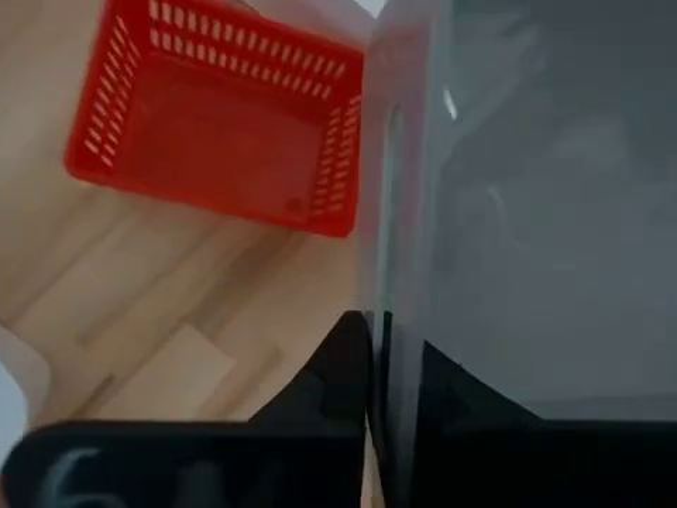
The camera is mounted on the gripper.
### Which is closer to the camera if you compare point <213, 404> and point <389, 426>?
point <389, 426>

### Would you say point <76, 284> sits under 10 centimetres away from the camera? Reply YES or NO.
NO

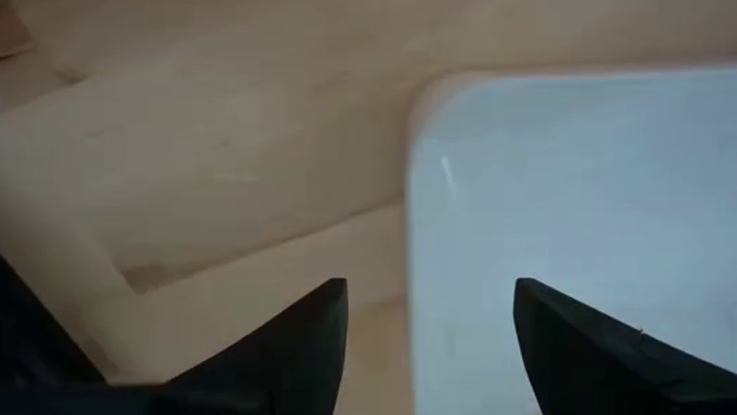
### Would you say point <719, 86> sits under 40 centimetres away from the camera? Reply YES or NO.
YES

